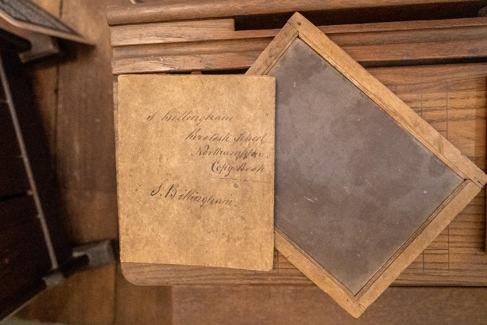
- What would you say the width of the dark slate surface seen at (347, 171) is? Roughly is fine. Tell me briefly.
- Roughly 162 mm.
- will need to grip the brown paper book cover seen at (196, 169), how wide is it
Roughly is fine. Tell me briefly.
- About 165 mm across.
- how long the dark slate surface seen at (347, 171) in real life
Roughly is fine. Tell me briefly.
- Roughly 245 mm.
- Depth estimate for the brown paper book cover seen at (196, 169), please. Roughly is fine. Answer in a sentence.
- The camera is 435 mm from the brown paper book cover seen at (196, 169).
